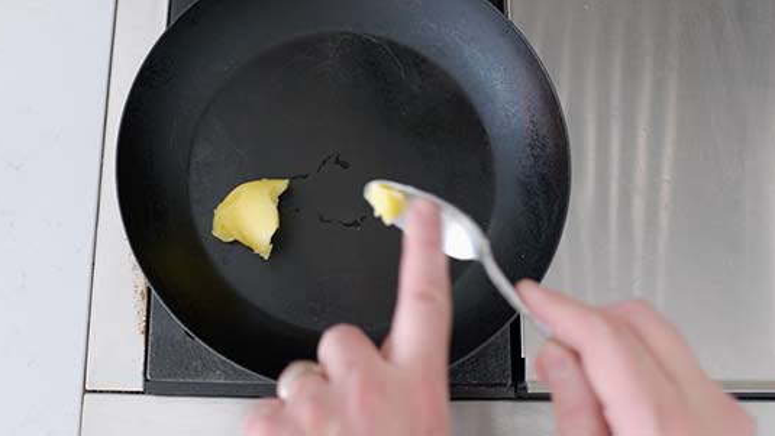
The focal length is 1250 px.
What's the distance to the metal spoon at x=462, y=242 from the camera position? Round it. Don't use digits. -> Sixty-four centimetres.
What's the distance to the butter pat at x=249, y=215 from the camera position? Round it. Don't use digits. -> Seventy-six centimetres.
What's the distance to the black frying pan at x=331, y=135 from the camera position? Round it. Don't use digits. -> Seventy-nine centimetres.
